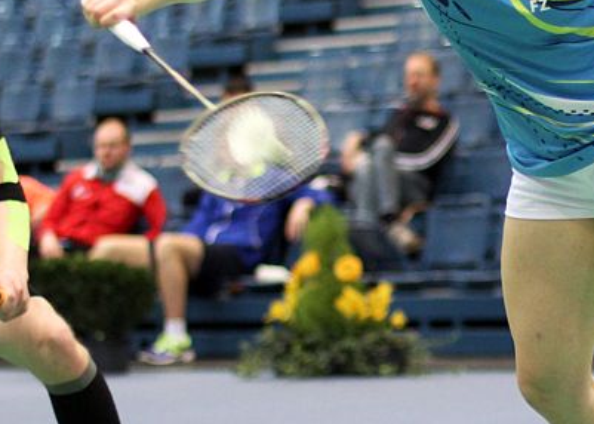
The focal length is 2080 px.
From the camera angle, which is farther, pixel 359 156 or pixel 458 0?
pixel 359 156

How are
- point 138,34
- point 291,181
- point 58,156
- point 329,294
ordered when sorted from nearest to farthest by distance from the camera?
point 138,34 < point 291,181 < point 329,294 < point 58,156

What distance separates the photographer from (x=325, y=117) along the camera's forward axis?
15.1 metres

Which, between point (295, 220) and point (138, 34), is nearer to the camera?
point (138, 34)

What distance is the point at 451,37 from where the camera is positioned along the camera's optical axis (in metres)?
4.75

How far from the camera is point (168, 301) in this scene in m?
13.9

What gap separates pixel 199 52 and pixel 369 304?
546 centimetres

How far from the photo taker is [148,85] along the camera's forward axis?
17839mm

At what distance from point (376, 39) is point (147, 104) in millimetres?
2131

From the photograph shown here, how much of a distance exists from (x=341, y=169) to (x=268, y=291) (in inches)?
38.4

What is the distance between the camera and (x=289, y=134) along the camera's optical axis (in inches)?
241

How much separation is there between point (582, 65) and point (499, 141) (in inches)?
381

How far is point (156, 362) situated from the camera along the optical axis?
46.0 ft

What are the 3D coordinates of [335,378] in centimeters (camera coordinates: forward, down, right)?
(1296, 103, 24)

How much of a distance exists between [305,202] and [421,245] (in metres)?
0.83

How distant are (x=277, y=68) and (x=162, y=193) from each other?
6.34 feet

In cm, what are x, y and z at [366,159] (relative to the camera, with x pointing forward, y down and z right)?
(1345, -34, 45)

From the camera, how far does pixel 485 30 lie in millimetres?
4540

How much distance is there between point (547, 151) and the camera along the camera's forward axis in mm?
4600

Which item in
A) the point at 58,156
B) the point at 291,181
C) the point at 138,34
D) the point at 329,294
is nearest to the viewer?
the point at 138,34

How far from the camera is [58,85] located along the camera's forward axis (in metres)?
18.1

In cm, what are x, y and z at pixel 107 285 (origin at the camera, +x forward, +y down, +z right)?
(1325, 47, -121)

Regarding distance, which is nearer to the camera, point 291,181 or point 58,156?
point 291,181
